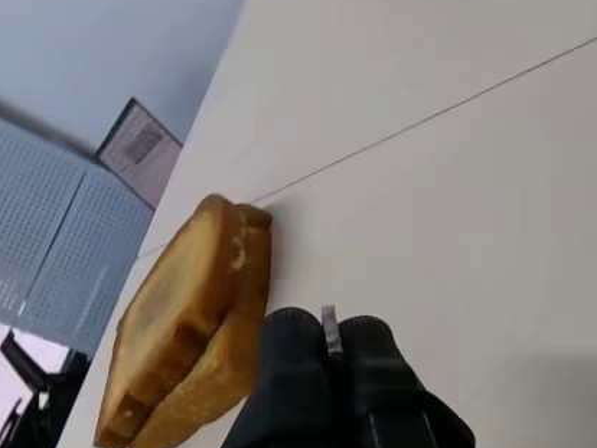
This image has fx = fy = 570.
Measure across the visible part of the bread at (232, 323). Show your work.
Actual size ≈ 12.1 cm
Opposite edges: (176, 446), (270, 243)
Size in the image = √((270 - 176)² + (446 - 243)²) = 224 px
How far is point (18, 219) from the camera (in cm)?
140.6
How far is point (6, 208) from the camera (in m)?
1.397
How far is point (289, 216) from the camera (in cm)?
31.0
